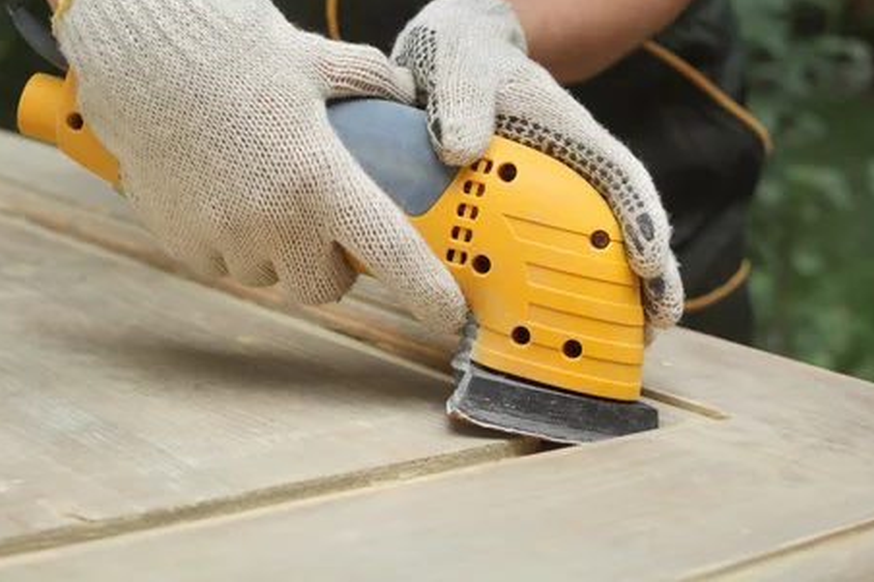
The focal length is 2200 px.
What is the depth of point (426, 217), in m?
0.792
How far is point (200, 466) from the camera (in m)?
0.711
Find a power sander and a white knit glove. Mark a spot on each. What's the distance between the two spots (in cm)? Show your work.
Power sander: pixel (486, 246), depth: about 78.1 cm
White knit glove: pixel (240, 134), depth: about 78.4 cm
Gap in the image plane: about 9.6 cm
Depth gap = 78.4 - 78.1 = 0.3 cm
Straight-line distance = sqrt(gap in the image plane^2 + depth gap^2) = sqrt(9.6^2 + 0.3^2) = 9.6 cm
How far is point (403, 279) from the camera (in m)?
0.786
